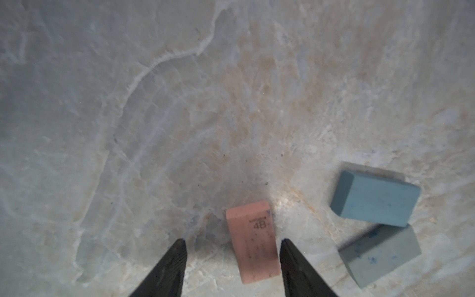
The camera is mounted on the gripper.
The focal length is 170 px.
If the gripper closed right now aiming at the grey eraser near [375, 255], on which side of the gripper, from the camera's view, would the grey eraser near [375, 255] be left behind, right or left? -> right
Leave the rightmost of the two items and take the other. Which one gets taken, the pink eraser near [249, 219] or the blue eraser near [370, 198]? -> the pink eraser
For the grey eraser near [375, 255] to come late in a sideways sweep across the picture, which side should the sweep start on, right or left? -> left
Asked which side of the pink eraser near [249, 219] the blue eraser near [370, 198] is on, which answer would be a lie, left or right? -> left
